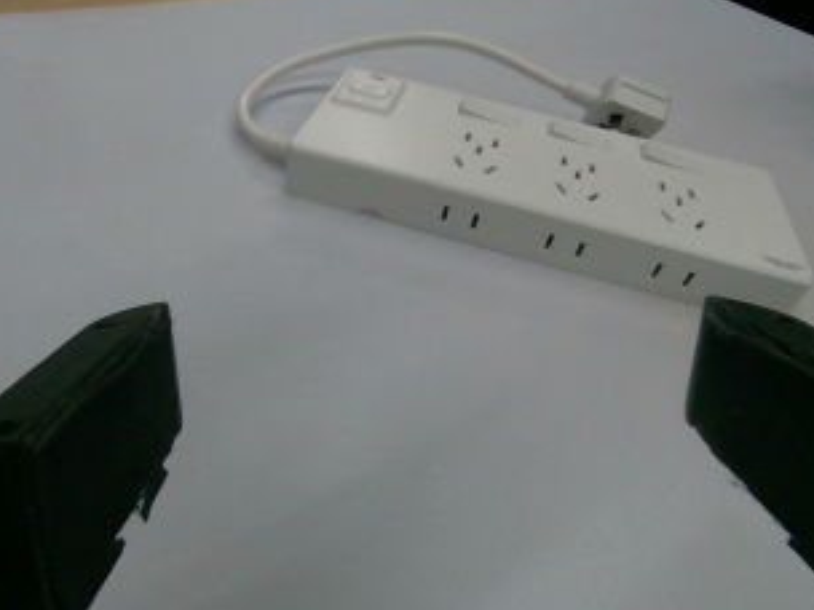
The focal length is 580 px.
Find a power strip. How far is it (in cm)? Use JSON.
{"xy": [646, 215], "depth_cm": 23.6}
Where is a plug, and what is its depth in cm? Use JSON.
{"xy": [630, 108], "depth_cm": 29.6}
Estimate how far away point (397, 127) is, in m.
0.261
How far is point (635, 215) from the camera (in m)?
0.235
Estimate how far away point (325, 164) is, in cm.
24.1
